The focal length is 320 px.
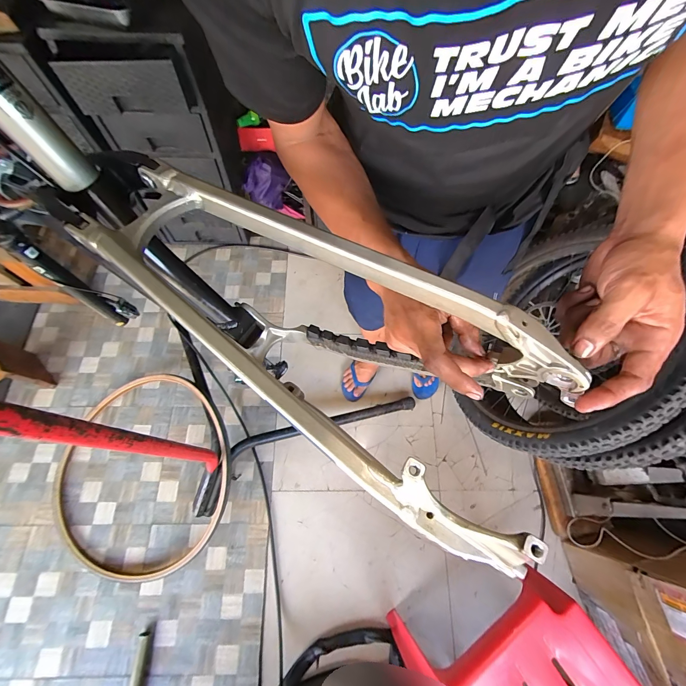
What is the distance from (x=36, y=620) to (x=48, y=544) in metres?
0.20

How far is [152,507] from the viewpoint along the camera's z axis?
1.09 meters

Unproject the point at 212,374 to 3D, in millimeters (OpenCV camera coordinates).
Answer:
(-509, 122, 1252)

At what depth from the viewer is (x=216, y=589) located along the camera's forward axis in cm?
100.9

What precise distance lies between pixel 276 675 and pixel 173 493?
2.028 ft

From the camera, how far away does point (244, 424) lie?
1.19 m

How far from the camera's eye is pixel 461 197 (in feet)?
1.24

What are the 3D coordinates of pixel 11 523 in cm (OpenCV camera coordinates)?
(-110.1, 59.9, 106.4)

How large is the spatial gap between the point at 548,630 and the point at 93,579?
1.27m

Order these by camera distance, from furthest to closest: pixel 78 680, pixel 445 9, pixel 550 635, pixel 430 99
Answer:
1. pixel 78 680
2. pixel 550 635
3. pixel 430 99
4. pixel 445 9

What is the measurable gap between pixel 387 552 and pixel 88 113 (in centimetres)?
158.2

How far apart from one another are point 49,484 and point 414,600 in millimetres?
1280

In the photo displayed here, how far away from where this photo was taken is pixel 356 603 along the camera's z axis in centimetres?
100.6

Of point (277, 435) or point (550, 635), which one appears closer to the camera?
point (550, 635)

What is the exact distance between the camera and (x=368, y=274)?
288mm

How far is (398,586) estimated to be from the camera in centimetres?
103.4

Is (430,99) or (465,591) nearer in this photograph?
(430,99)

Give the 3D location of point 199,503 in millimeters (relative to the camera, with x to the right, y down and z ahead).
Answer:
(-464, 518, 1036)

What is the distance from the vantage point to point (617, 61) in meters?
0.20

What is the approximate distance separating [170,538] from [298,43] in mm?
1301

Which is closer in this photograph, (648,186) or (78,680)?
(648,186)

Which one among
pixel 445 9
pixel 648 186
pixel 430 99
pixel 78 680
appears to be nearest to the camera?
pixel 445 9

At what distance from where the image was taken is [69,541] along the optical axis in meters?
1.04
